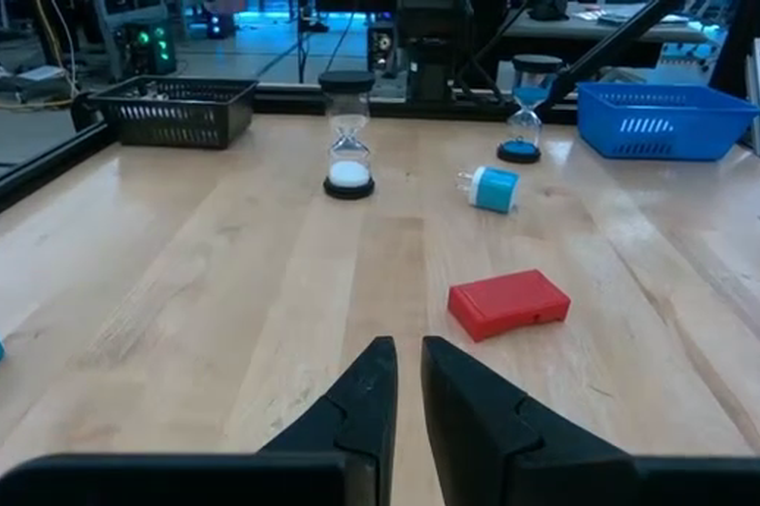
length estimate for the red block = 6.7 cm
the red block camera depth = 26.8 cm
